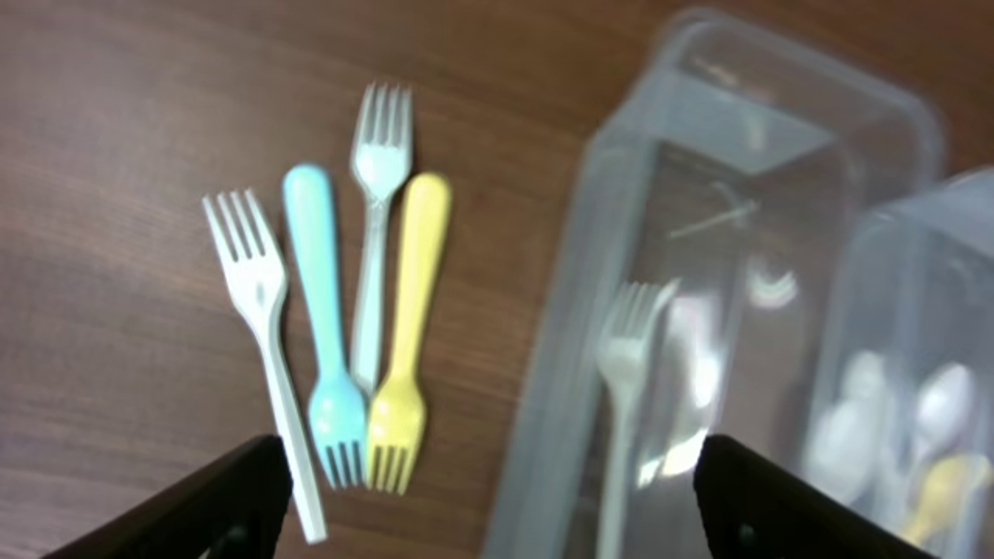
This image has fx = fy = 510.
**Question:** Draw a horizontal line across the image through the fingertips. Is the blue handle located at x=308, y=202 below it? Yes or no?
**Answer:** no

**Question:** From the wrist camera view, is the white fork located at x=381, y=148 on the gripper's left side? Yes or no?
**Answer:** yes

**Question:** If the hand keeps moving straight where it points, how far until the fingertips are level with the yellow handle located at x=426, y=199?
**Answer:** 18.0 centimetres

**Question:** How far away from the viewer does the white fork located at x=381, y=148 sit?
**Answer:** 25.9 centimetres

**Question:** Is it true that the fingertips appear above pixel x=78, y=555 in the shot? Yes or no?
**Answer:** yes

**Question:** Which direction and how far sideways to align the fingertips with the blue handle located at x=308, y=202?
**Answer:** left by 9.4 centimetres

